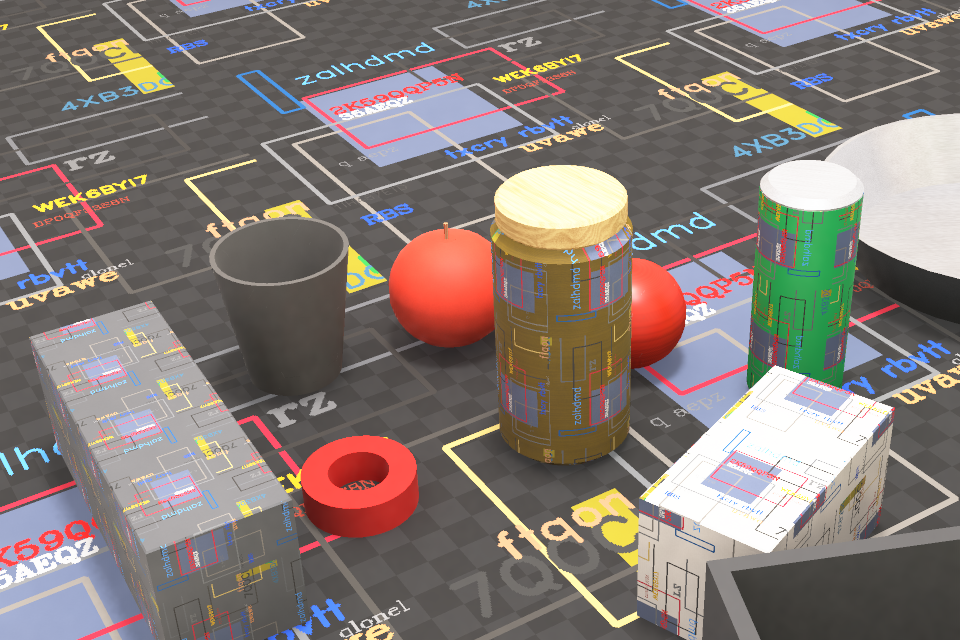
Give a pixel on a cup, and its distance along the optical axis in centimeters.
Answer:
(290, 313), 78.7 centimeters

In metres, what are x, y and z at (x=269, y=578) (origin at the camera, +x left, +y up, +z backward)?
(0.096, -0.118, -0.646)

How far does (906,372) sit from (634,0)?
0.64 metres

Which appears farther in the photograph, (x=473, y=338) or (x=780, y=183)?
(x=473, y=338)

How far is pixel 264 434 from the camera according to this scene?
0.80m

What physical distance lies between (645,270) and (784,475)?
207 millimetres

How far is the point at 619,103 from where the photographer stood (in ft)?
3.78

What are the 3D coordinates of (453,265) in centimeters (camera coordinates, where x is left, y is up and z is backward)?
(1.5, 3.2, -82.2)

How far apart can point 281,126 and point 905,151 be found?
1.587ft

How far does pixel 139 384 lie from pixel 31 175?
440mm

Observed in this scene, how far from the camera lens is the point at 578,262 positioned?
68.7 centimetres

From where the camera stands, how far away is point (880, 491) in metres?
0.69

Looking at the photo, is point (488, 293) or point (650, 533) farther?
point (488, 293)

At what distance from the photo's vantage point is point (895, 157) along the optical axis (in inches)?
39.11

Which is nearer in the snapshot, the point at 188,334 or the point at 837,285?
the point at 837,285

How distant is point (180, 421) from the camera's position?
2.241 ft

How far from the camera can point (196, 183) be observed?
106.5 centimetres

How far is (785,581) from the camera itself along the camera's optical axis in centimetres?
58.7
